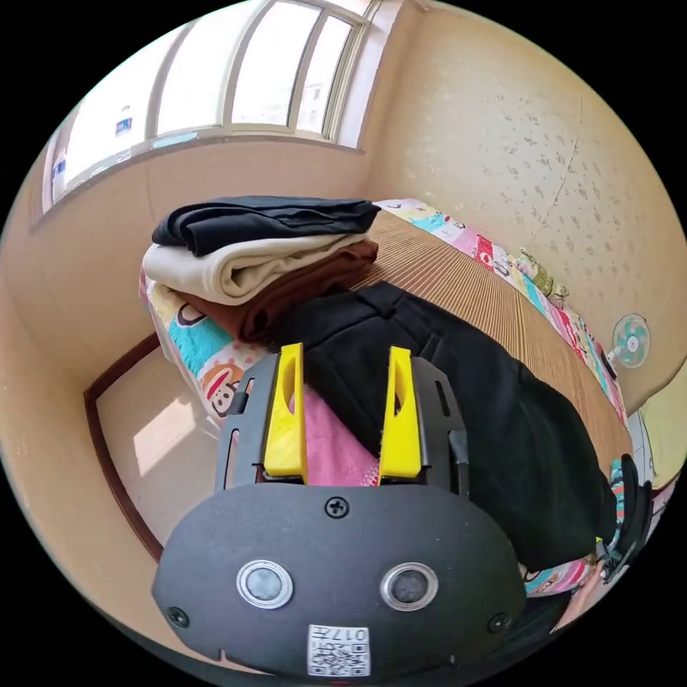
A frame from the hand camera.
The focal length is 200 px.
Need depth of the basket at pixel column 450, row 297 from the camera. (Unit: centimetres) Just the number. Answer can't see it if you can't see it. can't see it
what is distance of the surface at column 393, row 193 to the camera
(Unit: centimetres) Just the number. 121.2
